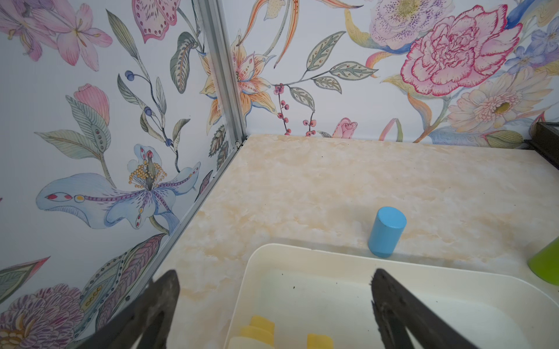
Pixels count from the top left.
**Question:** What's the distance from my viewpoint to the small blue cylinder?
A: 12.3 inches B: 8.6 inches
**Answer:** B

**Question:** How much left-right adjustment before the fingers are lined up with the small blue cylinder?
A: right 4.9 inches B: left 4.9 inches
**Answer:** A

